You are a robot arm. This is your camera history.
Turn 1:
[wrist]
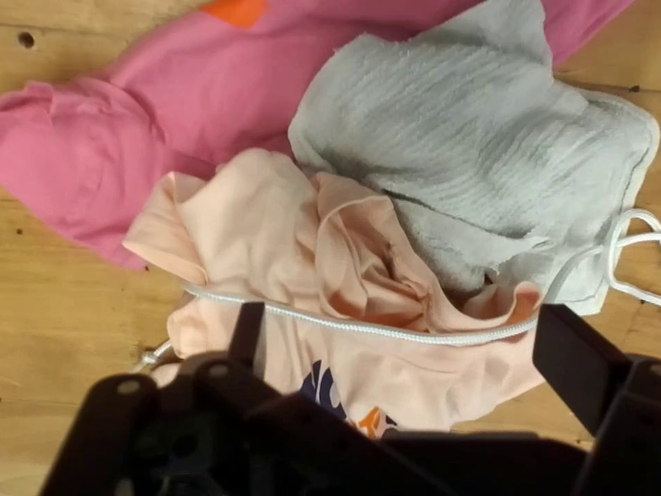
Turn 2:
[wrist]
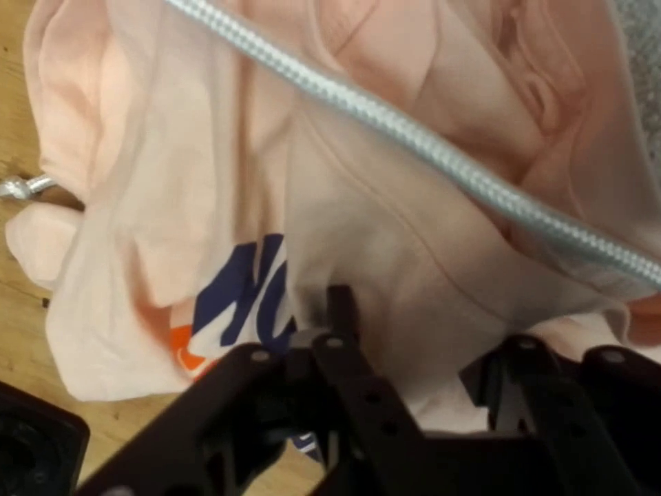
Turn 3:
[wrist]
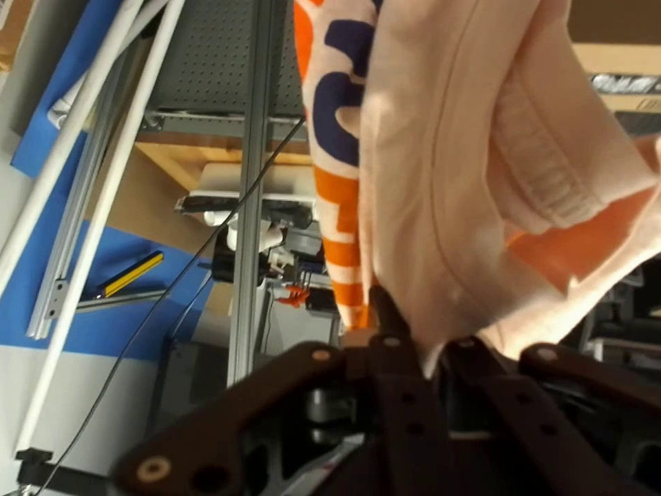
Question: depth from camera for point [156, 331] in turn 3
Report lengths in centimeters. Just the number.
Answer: 203.5

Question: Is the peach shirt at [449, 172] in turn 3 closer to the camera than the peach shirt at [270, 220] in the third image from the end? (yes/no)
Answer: Yes.

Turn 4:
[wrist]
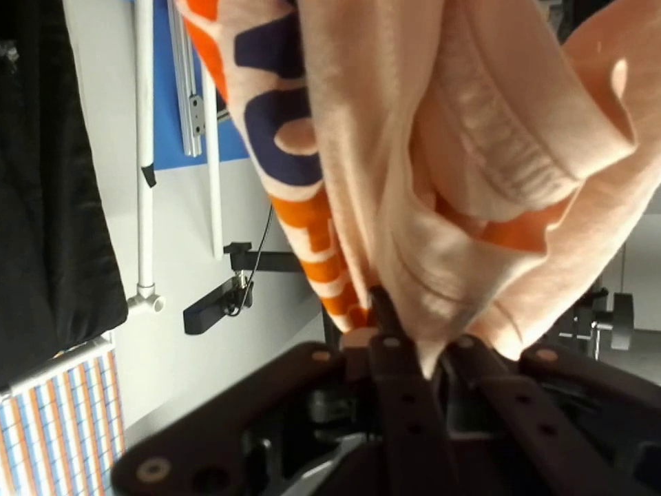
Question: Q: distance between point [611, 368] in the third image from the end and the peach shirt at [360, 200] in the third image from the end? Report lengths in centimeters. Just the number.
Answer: 6.9

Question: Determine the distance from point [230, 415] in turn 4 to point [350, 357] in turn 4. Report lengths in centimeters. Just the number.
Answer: 3.9

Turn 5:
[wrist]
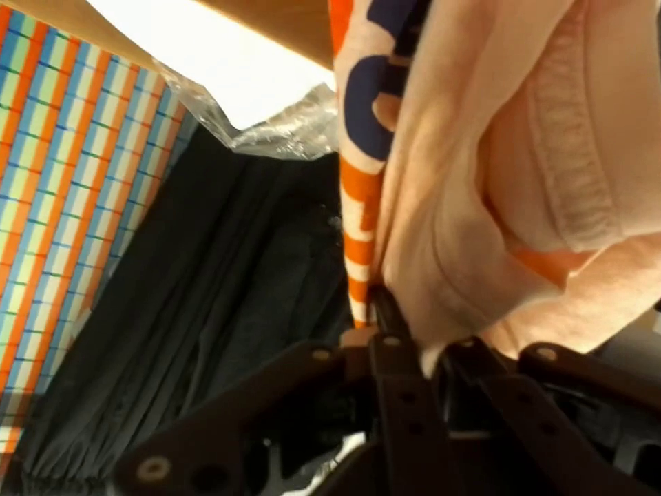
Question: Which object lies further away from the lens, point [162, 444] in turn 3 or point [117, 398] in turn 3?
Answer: point [117, 398] in turn 3

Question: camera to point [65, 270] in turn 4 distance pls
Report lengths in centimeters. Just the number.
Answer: 88.0

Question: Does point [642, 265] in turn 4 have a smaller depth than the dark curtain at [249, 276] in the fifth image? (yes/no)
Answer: No.

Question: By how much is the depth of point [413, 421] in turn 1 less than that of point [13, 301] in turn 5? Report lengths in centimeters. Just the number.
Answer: 35.1

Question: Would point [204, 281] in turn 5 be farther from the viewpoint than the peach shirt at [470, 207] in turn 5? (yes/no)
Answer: Yes.

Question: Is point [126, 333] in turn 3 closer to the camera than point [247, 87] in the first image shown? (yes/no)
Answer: No.

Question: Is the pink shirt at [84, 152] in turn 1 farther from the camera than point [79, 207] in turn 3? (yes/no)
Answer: No.

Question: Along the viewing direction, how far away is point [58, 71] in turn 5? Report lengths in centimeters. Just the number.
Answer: 60.4

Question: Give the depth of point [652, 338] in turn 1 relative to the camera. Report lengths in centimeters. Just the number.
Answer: 42.0

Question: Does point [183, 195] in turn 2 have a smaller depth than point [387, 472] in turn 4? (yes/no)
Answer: No.

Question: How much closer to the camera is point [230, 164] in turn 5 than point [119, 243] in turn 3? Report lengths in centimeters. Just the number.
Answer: 93.2

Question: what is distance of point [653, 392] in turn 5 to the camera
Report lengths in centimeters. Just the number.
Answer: 10.9

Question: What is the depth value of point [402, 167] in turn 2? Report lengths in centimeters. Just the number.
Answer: 12.0

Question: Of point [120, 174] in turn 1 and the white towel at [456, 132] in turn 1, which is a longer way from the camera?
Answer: point [120, 174] in turn 1

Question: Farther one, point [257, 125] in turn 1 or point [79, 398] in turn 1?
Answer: point [79, 398] in turn 1

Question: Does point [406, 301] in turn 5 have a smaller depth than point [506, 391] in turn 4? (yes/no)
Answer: No.

